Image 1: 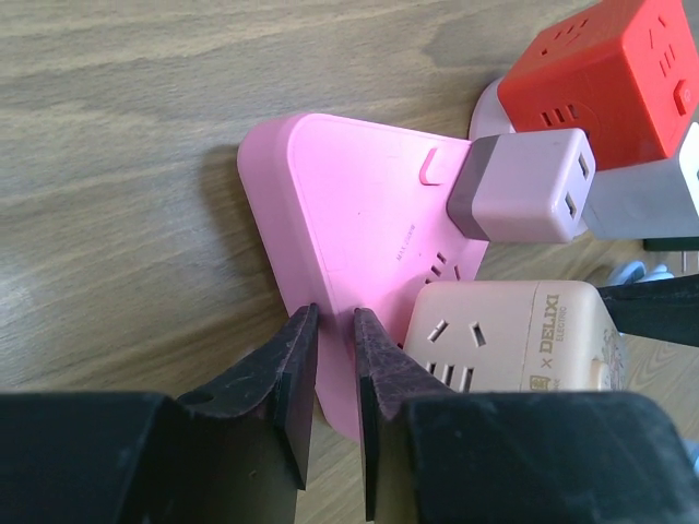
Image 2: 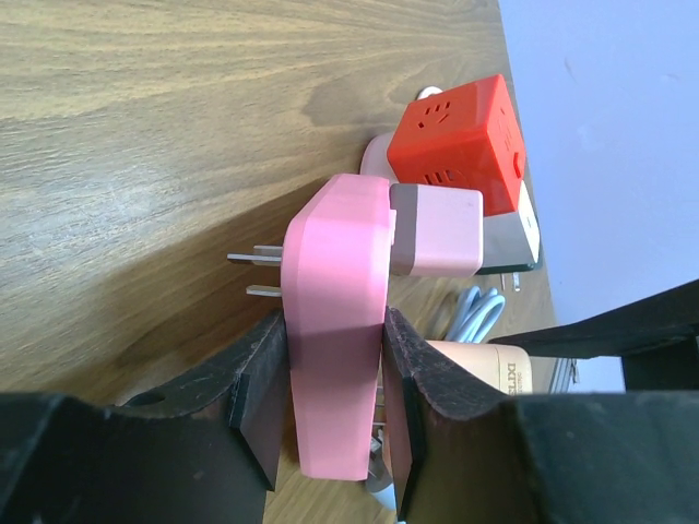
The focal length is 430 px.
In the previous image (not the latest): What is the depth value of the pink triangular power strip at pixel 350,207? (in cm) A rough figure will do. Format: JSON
{"value_cm": 15}

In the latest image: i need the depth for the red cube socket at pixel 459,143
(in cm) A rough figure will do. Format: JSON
{"value_cm": 22}

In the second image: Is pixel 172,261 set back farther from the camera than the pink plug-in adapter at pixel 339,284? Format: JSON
{"value": true}

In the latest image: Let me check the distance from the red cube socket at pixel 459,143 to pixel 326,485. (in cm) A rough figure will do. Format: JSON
{"value_cm": 19}

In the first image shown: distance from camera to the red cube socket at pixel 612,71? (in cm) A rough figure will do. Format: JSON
{"value_cm": 17}

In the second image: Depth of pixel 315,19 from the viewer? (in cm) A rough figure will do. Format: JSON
{"value_cm": 25}

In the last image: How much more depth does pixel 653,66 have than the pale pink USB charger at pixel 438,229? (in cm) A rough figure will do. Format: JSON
{"value_cm": 40}

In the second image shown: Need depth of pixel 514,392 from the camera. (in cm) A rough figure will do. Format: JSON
{"value_cm": 17}

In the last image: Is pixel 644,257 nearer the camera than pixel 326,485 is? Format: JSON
{"value": false}

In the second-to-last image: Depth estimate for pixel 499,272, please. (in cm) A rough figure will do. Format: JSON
{"value_cm": 25}

